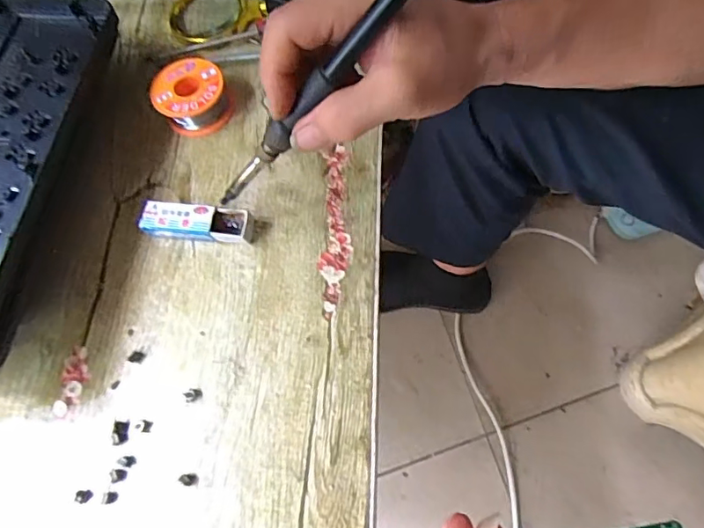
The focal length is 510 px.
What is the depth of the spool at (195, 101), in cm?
39.7
